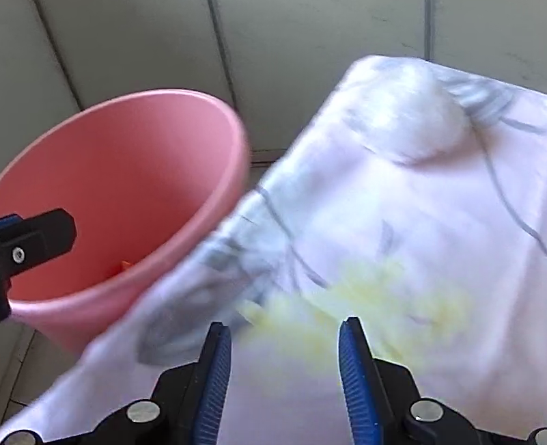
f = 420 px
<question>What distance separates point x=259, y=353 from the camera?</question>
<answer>179 mm</answer>
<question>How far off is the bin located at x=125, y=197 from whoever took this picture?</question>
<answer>398 mm</answer>
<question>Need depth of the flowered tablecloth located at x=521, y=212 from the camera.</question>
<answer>206 mm</answer>
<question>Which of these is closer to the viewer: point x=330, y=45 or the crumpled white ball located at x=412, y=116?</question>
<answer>The crumpled white ball located at x=412, y=116</answer>
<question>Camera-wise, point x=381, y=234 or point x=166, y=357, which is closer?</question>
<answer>Point x=166, y=357</answer>
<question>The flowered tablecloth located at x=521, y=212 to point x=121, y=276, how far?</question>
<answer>218 mm</answer>
